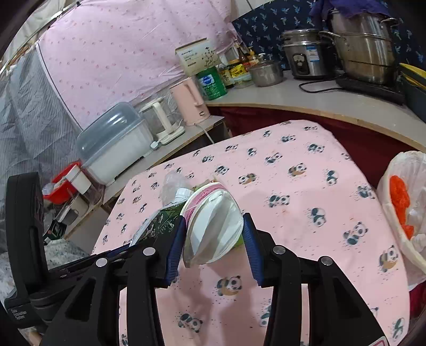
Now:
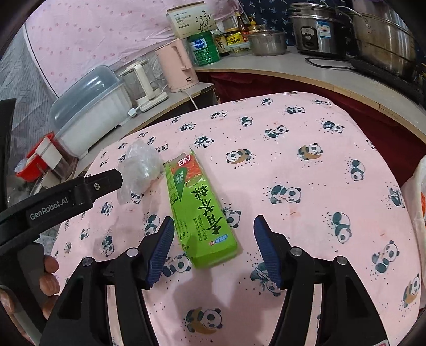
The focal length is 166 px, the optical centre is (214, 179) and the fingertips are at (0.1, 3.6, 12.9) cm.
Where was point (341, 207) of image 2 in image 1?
[318, 204]
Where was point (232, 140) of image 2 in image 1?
[242, 167]
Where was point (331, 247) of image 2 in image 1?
[310, 230]
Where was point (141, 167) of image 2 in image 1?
[177, 191]
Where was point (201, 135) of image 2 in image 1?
[219, 165]
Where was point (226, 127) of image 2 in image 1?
[237, 157]
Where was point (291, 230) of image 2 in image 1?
[283, 222]
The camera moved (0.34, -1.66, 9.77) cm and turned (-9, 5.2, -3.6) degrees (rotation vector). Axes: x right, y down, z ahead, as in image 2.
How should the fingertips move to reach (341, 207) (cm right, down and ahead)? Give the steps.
In image 1: (318, 204)
Lens distortion: too large to triangulate
Depth ≈ 13.2 cm
Right of the camera ≈ 13.2 cm
Down from the camera ≈ 3.0 cm
Offset = (right, down, depth) − fingertips = (13.2, 3.0, 13.2) − (0.1, 3.6, 12.9) = (13.1, -0.6, 0.3) cm
Would the fingertips close on that exact spot? no
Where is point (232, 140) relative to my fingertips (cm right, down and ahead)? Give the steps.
In image 1: (242, 167)
Lens distortion: small
With the camera's turn undone = (242, 167) rotated by (9, -5.2, 3.6) degrees = (229, 142)
Shift in x = 229 − 232 = -3 px, too small to triangulate
Depth ≈ 25.8 cm
Right of the camera ≈ 2.9 cm
Down from the camera ≈ -6.2 cm
Offset = (right, down, depth) − fingertips = (2.9, -6.2, 25.8) − (0.1, 3.6, 12.9) = (2.8, -9.8, 12.9) cm
Would the fingertips close on that exact spot? no
